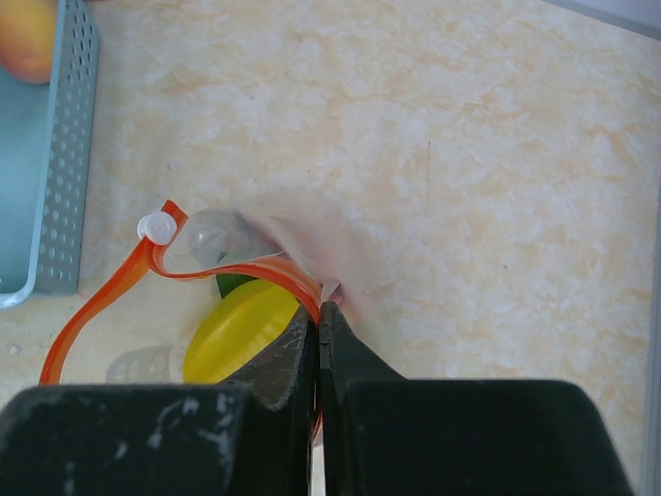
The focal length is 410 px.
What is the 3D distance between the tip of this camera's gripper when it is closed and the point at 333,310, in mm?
21

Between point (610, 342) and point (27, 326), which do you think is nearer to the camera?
point (27, 326)

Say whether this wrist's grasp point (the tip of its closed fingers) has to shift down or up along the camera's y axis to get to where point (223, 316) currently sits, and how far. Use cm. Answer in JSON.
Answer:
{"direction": "down", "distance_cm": 2.7}

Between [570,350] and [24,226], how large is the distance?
0.536 metres

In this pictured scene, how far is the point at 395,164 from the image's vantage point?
0.422 meters

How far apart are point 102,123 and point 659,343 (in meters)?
0.612

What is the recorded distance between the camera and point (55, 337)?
0.347m

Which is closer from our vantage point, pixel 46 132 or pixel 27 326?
pixel 46 132

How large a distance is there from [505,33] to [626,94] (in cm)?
16.5

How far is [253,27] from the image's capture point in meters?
0.433

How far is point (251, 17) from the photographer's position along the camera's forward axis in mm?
435

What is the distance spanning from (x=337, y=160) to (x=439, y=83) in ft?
0.502

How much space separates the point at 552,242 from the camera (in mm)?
429

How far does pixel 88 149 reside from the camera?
37.7 cm

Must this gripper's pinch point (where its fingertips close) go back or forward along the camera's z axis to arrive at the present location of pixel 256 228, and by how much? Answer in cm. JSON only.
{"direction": "forward", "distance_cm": 23.6}

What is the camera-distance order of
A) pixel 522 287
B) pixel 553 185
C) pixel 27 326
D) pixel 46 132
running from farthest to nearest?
pixel 553 185 > pixel 522 287 > pixel 27 326 > pixel 46 132

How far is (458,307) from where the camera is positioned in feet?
1.316

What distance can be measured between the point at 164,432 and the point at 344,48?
1.562 feet

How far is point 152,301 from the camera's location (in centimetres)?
36.4

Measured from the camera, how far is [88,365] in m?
0.347

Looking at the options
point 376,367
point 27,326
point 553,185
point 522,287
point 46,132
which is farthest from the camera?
point 553,185

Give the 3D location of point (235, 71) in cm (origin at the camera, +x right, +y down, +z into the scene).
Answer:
(-9.8, -18.7, 42.0)

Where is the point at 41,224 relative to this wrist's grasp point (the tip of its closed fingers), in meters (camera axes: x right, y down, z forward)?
(-0.202, -0.039, 0.137)

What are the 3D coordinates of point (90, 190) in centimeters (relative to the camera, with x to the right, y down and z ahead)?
(-22.5, -5.7, 37.6)

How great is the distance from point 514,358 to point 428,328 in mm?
94

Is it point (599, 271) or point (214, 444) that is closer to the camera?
point (214, 444)

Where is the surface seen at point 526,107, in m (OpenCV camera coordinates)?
(0.224, -0.164, 0.459)
